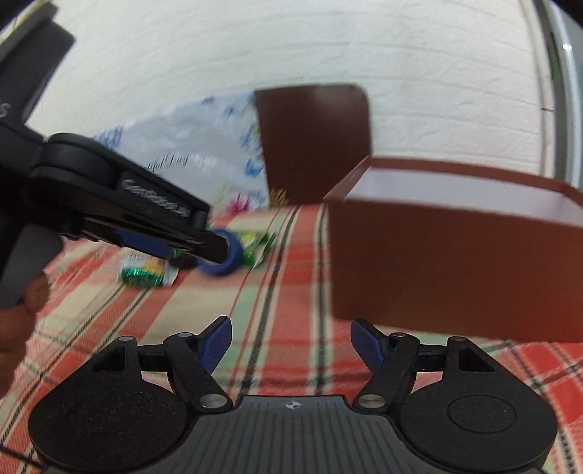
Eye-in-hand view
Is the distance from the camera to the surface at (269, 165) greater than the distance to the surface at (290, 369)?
yes

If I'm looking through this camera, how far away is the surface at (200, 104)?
45.0 cm

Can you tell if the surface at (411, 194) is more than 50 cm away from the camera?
no

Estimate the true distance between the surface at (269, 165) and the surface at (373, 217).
36.9 cm

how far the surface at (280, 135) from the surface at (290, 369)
42.1 cm

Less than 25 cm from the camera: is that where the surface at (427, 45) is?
no

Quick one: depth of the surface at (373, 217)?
16.9 cm

